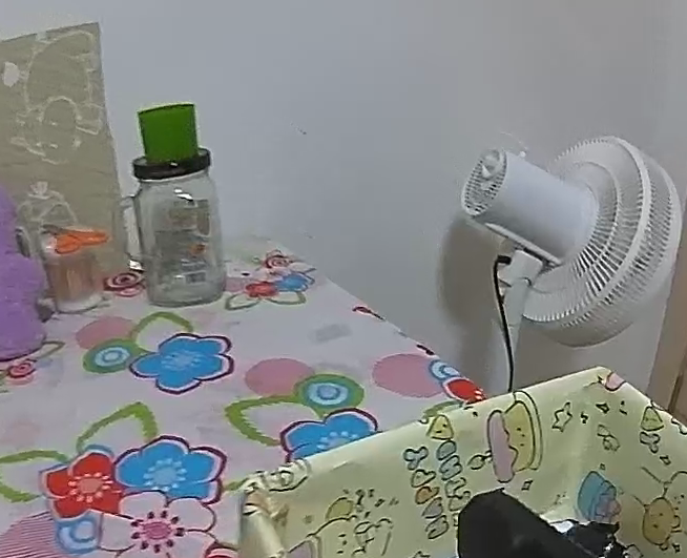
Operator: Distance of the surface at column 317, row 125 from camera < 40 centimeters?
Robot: No.
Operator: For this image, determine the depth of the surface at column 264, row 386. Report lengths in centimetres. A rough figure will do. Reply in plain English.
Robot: About 48 centimeters from the camera.
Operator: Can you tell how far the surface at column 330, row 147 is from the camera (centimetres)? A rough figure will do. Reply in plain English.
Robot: Somewhere near 80 centimeters.
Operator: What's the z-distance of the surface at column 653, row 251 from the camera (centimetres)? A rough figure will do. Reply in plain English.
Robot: Close to 71 centimeters.
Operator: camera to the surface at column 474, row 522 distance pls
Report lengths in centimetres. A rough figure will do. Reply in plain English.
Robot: Depth: 9 centimeters.
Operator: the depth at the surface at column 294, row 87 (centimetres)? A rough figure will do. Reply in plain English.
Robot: Maybe 75 centimeters.
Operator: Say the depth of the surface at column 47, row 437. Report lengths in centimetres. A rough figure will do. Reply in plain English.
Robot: Roughly 42 centimeters.
